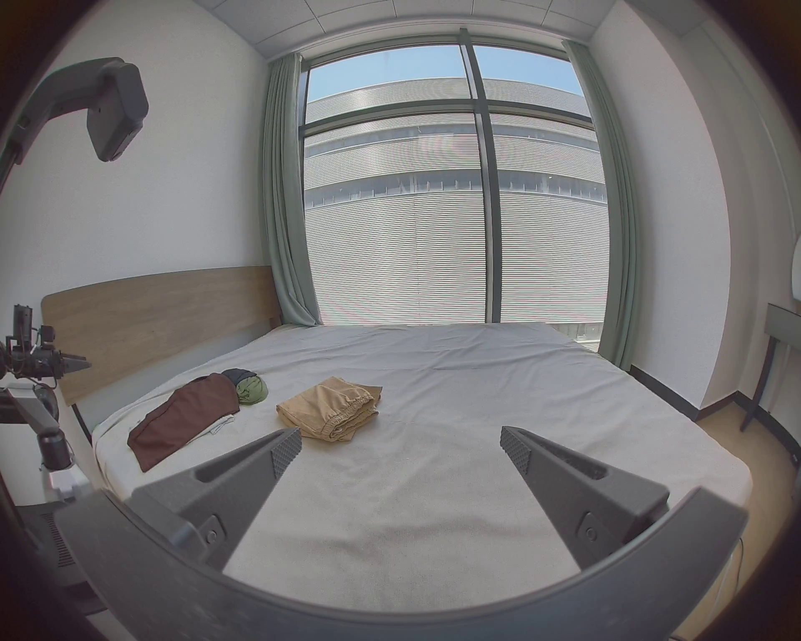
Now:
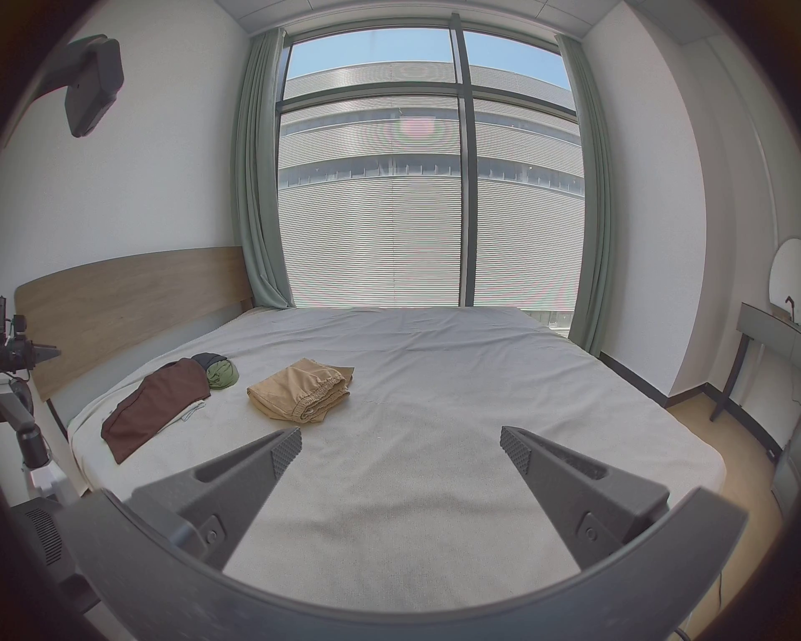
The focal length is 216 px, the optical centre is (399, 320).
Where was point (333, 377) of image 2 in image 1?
[362, 396]
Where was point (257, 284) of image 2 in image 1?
[286, 302]
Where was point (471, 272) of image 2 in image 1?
[497, 286]
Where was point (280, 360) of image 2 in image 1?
[308, 378]
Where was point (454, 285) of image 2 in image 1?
[480, 300]
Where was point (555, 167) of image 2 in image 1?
[575, 175]
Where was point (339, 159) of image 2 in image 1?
[362, 178]
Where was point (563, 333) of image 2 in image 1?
[593, 347]
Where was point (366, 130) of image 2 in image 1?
[386, 150]
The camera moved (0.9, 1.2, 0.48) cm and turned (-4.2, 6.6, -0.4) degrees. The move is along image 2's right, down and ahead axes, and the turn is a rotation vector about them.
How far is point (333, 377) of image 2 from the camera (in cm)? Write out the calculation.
Same point in image 1: (362, 396)
Lens distortion: small
With the camera's turn undone = (362, 396) rotated by (4.2, -6.6, 0.4) degrees = (336, 380)
Shift in x = 336 - 333 = 3 px, too small to triangulate
Estimated depth ~ 55.7 cm
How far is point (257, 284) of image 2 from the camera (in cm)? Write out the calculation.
Same point in image 1: (286, 302)
Lens distortion: too large to triangulate
Estimated depth ~ 136.0 cm
